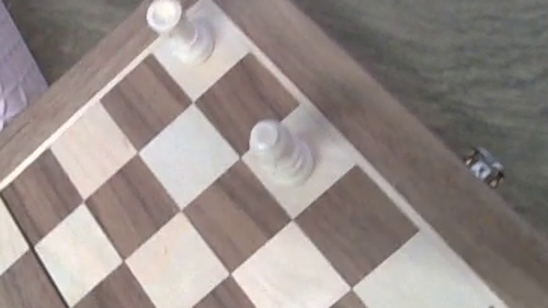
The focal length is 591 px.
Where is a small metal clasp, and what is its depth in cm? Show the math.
Position in the image: (485, 168)
Edges: (471, 153), (500, 181)
Span in the image = sqrt((500 - 471)^2 + (181 - 153)^2) = 40 px
Physical span: about 1.3 cm
Depth = focal length * physical span / span in the image = 591 * 1.3 / 40 = 19.2 cm
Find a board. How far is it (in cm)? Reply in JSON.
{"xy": [230, 278], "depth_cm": 21.0}
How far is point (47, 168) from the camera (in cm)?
24.7
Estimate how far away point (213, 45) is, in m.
0.237
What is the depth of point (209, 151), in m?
0.226
